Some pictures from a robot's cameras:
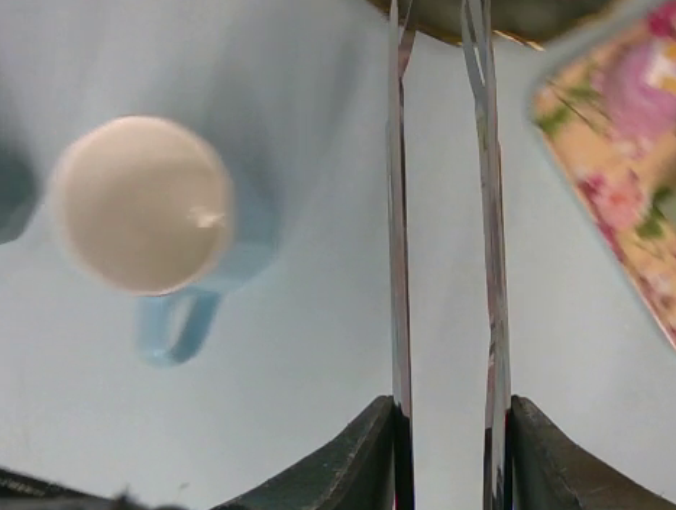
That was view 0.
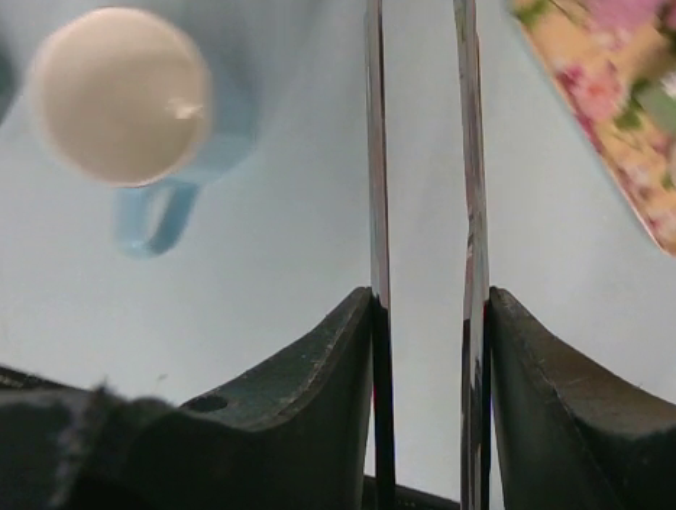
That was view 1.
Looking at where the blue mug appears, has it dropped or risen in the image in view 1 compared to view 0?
Risen
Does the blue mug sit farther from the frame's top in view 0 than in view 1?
Yes
